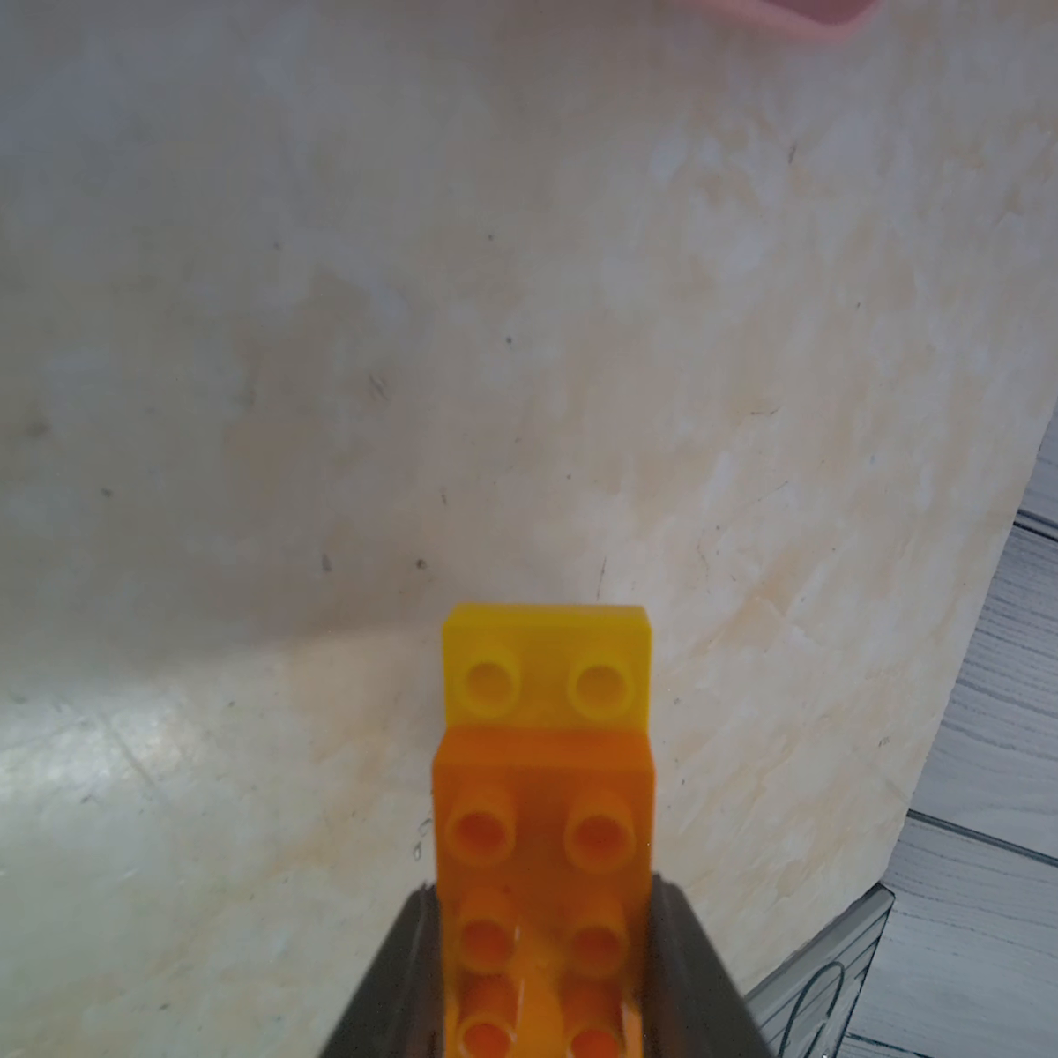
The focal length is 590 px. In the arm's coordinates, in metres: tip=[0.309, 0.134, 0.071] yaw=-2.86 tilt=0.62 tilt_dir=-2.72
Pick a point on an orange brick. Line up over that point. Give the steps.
Orange brick: at (543, 806)
Going straight down, the gripper lands at: (552, 898)
Error right in the image ~ -0.004 m
Error up in the image ~ 0.023 m
Image right, in the arm's axes = (cos(yaw), sin(yaw)) = (cos(-2.86), sin(-2.86)) = (-0.961, -0.278)
Image up, in the arm's axes = (-sin(yaw), cos(yaw)) = (0.278, -0.961)
Move = error right * image right + error up * image up = -0.004 * (-0.961, -0.278) + 0.023 * (0.278, -0.961) = (0.010, -0.021) m
New position = tip + move = (0.309, 0.134) + (0.010, -0.021) = (0.319, 0.113) m
Length of the move = sqrt(0.010**2 + (-0.021)**2) = 0.023 m
Lined up already (within 0.02 m)? 0.023 >= 0.02, so no
